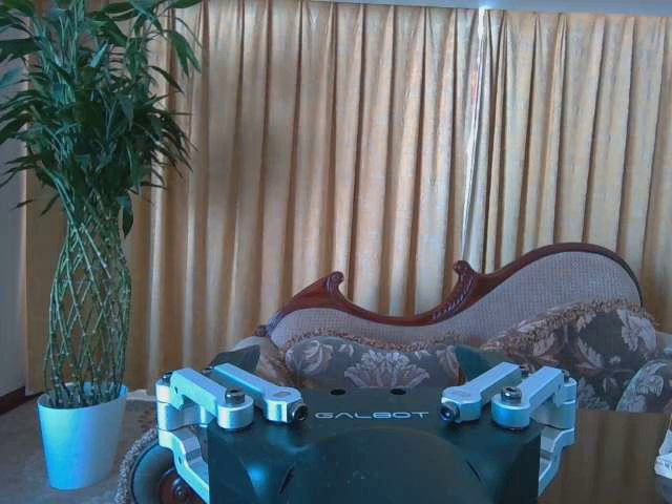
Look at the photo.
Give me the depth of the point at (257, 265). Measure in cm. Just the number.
240
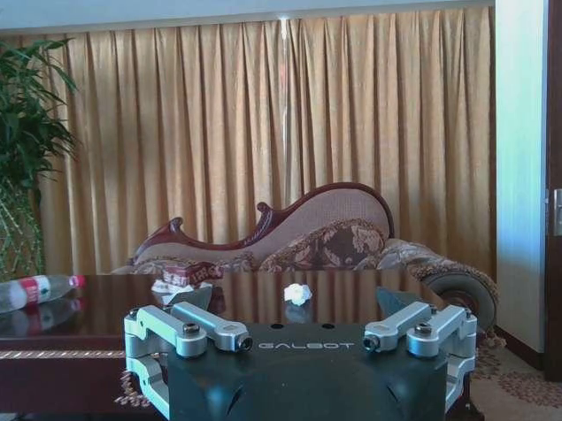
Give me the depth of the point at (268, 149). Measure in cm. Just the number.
269
